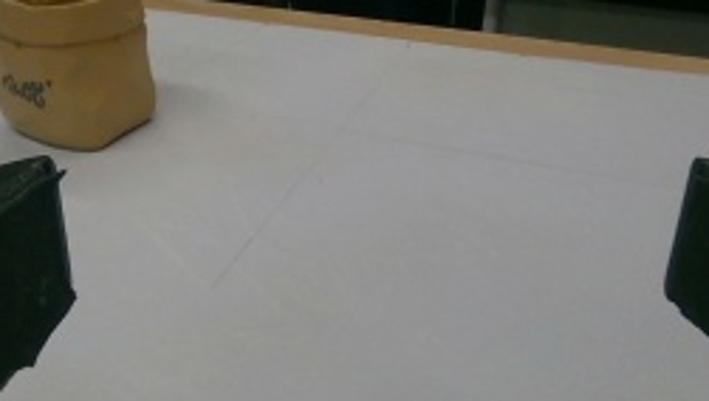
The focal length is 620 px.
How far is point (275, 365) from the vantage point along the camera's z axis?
202 mm

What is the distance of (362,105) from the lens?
36.7cm

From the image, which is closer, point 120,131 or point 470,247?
point 470,247

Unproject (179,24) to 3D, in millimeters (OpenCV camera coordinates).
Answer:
(-143, -144, 485)

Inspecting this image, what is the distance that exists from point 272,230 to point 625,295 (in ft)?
0.458

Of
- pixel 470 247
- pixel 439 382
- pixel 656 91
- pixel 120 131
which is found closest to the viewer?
pixel 439 382

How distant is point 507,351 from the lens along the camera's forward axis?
8.33 inches

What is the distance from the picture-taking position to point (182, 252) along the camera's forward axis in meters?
0.247

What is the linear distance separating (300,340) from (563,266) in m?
0.110

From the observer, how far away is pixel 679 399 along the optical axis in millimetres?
199

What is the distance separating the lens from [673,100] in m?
0.388

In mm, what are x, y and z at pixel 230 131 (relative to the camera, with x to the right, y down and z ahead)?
(-69, -38, 334)

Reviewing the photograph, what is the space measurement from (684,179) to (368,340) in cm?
19.3

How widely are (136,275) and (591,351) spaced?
6.51 inches

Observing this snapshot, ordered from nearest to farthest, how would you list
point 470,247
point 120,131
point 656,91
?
point 470,247
point 120,131
point 656,91

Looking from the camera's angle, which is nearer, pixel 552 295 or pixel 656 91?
pixel 552 295

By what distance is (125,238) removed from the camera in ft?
0.827

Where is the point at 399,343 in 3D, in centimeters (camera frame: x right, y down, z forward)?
(1.5, 4.8, 21.3)

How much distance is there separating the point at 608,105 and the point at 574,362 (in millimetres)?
217

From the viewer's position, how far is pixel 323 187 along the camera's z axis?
291 mm

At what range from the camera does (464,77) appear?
16.02 inches

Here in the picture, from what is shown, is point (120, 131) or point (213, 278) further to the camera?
point (120, 131)

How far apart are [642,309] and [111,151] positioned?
0.253 m
